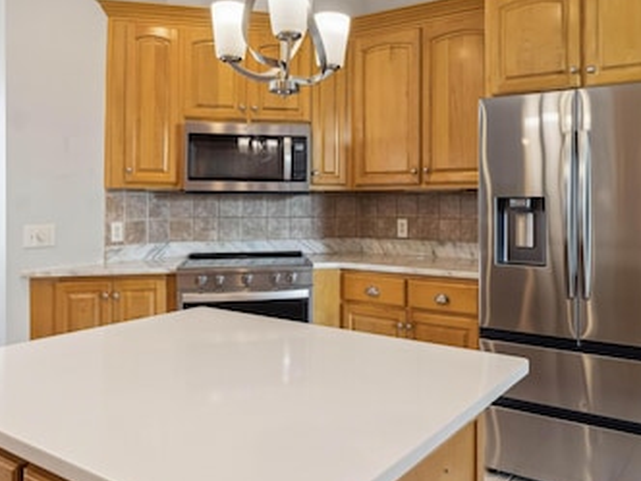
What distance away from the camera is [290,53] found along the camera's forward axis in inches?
63.3

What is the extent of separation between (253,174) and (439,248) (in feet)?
4.08

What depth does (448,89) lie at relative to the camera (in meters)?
3.18

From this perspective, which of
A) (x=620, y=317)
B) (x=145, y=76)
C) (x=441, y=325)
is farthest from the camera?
(x=145, y=76)

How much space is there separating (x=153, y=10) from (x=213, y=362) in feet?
8.93

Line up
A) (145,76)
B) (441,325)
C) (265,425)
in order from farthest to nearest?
1. (145,76)
2. (441,325)
3. (265,425)

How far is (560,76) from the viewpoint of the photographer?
246cm

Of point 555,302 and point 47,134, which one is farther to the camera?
point 47,134

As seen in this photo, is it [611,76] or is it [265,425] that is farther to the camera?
[611,76]

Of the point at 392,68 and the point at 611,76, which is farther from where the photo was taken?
the point at 392,68

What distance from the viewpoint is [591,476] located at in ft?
7.58

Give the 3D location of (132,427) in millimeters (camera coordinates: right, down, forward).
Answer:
(-299, 302, 996)

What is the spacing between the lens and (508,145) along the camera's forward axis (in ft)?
8.02

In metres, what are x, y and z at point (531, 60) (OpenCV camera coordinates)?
(0.99, -0.84, 2.53)

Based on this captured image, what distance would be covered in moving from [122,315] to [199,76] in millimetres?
1437

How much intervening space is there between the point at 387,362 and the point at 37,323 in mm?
2417

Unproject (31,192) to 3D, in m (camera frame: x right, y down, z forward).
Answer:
(-1.48, -0.26, 3.19)

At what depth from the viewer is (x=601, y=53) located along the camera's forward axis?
234 centimetres

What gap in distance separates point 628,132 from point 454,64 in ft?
4.14

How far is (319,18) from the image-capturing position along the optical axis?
5.64 ft

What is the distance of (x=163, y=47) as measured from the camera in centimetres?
346

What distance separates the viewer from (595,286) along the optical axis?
7.31 feet

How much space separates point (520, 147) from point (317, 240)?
188cm
